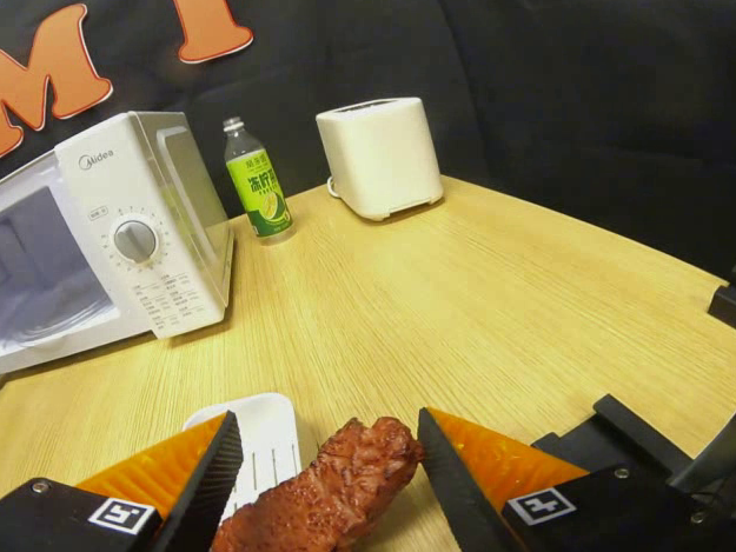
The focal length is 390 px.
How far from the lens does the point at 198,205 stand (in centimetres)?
38.9

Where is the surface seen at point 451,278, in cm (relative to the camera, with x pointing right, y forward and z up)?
(7.7, 33.8, -0.3)

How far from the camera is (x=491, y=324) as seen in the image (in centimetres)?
26.9

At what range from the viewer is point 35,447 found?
217mm

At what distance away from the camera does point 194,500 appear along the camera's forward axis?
3.13 inches

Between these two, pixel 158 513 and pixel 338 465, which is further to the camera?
pixel 338 465

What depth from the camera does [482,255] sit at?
1.169 feet

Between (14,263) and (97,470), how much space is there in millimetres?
488

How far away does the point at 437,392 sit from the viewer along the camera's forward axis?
22.6 centimetres

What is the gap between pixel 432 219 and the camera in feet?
1.519

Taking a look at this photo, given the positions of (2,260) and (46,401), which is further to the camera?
(2,260)

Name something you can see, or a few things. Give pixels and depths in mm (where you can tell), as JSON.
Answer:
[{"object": "white toaster", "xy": [378, 154], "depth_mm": 431}, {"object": "food", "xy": [318, 514], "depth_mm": 106}, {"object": "bench", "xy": [483, 316], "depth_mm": 280}, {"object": "microwave oven", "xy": [83, 245], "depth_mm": 290}, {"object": "green-labelled bottle", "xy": [254, 194], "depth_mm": 502}, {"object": "white tray", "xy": [271, 444]}]

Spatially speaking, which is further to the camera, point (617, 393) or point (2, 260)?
point (2, 260)

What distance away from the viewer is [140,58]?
20.67 inches

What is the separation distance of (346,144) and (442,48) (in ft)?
1.734

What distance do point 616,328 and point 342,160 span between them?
0.390m

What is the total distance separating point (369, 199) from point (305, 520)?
41.9 cm

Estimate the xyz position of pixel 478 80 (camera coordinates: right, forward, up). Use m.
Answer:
(0.268, 0.713, 0.492)
